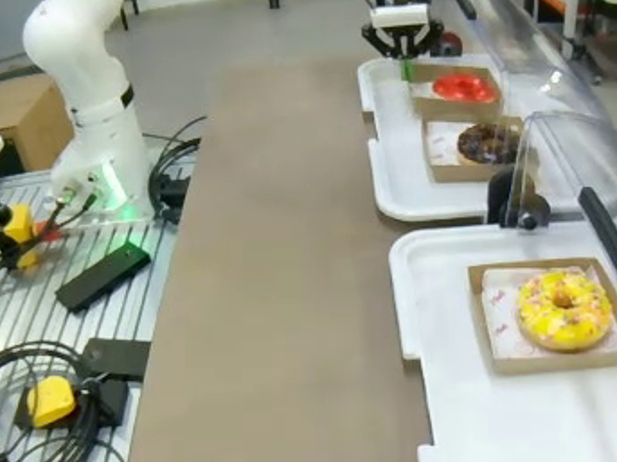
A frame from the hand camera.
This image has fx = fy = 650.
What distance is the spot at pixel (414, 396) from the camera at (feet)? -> 1.9 ft
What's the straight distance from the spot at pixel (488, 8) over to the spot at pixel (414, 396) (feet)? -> 1.7 ft
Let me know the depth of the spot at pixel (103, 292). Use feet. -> 3.1 ft
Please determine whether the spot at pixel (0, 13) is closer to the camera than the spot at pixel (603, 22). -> no
